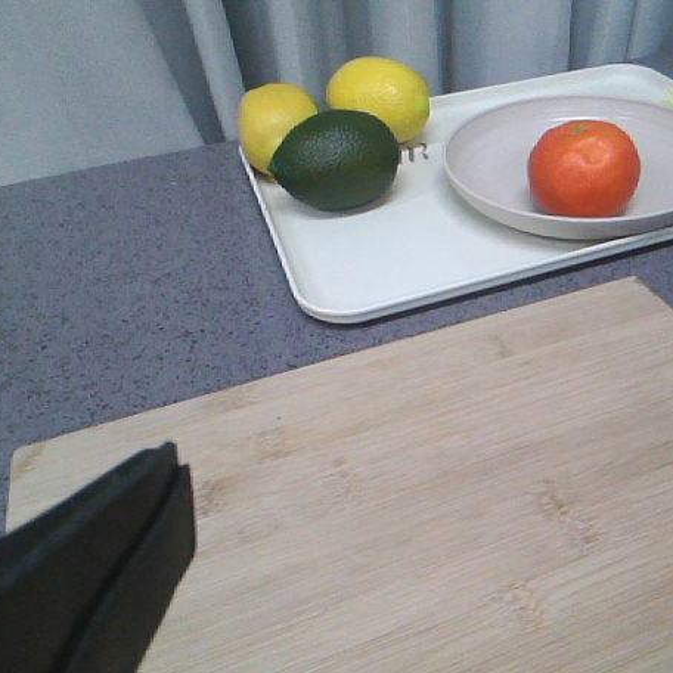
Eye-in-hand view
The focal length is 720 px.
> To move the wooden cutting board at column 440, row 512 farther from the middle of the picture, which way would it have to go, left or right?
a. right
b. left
a
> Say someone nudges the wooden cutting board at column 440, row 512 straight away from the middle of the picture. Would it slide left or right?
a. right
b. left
a
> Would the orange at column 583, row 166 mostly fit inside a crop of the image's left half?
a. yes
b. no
b
